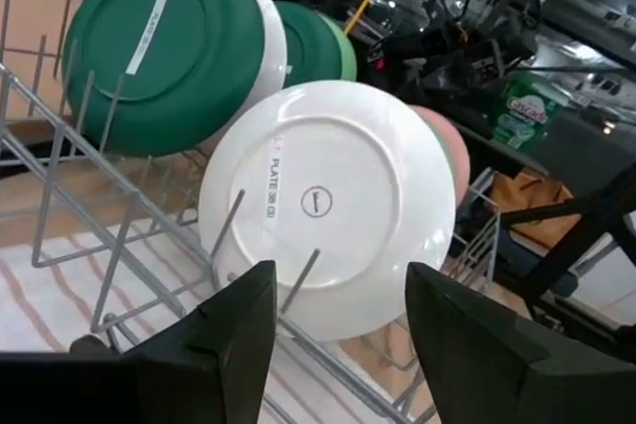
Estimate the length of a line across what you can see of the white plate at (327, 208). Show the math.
Physical size ~ 20.7 cm
Edges: (223, 139), (438, 267)
Apparent size = sqrt((438 - 223)**2 + (267 - 139)**2) = 250 px
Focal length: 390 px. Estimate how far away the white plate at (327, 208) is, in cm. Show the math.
Distance = focal length * physical size / apparent size = 390 * 20.7 / 250 = 32.3 cm
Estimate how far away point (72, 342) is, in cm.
25.7
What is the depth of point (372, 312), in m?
0.29
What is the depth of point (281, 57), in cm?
46.9
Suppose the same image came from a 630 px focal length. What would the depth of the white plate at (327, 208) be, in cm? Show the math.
Distance = focal length * physical size / apparent size = 630 * 20.7 / 250 = 52.2 cm
